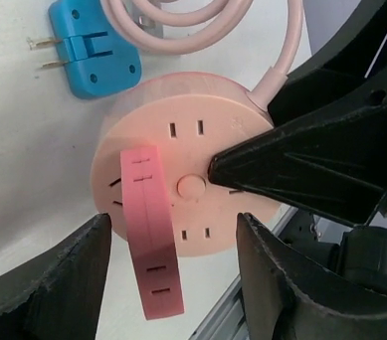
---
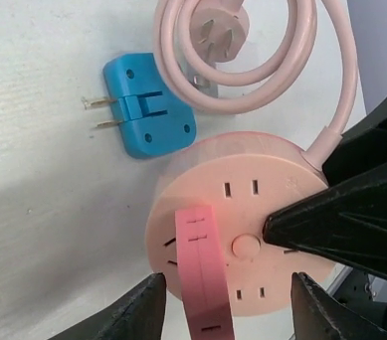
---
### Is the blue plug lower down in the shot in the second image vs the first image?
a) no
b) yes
b) yes

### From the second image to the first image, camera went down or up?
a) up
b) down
b) down

